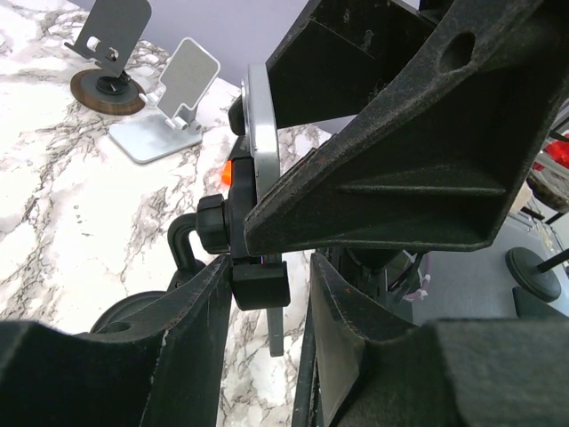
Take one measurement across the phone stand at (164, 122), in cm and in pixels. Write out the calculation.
True size ≈ 15.7 cm
Edges: (134, 160), (216, 60)
Size in the image = √((216 - 134)² + (160 - 60)²) = 129 px
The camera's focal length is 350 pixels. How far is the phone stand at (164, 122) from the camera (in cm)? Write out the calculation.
Distance from the camera = focal length × true size / size in the image = 350 × 15.7 / 129 = 42.6 cm
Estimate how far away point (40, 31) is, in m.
0.50
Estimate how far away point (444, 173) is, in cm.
10.3
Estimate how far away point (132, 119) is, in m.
0.47
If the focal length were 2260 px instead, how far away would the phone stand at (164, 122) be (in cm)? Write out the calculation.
Distance from the camera = focal length × true size / size in the image = 2260 × 15.7 / 129 = 275.1 cm
